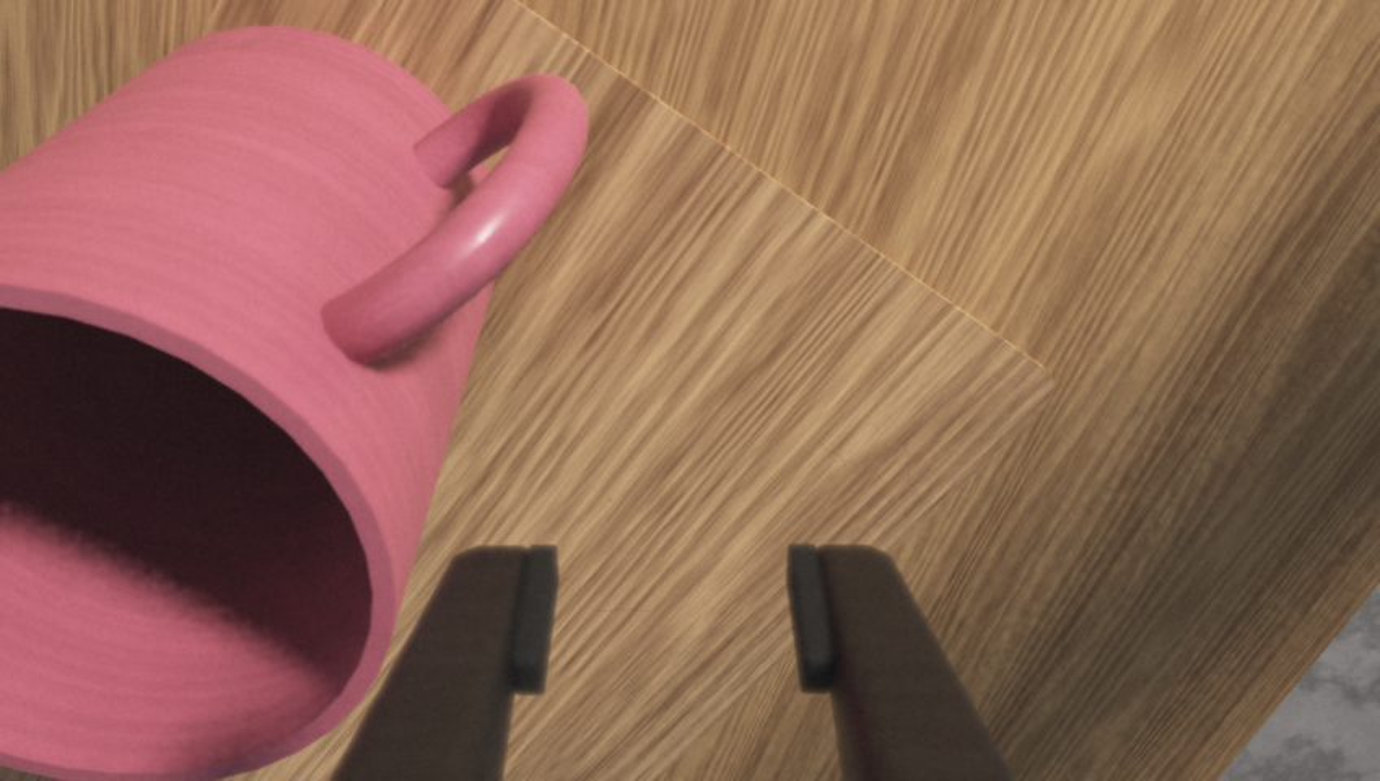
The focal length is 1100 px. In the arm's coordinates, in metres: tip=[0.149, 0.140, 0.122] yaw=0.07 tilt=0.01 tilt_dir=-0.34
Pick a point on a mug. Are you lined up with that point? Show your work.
Mug: pixel (165, 475)
Going straight down, the gripper lands at: (666, 80)
Error right in the picture ≈ -0.098 m
Error up in the picture ≈ -0.064 m
Picture right, in the arm's axes = (cos(yaw), sin(yaw)) = (cos(0.07), sin(0.07)) = (0.998, 0.070)
Picture up, in the arm's axes = (-sin(yaw), cos(yaw)) = (-0.070, 0.998)
Move = error right × picture right + error up × picture up = -0.098 × (0.998, 0.070) + (-0.064) × (-0.070, 0.998) = (-0.093, -0.071) m
Goal = tip + move = (0.149, 0.140) + (-0.093, -0.071) = (0.056, 0.069) m
Length of the move = √((-0.093)² + (-0.071)²) = 0.117 m
Lined up (within 0.02 m)? 0.117 ≥ 0.02, so no
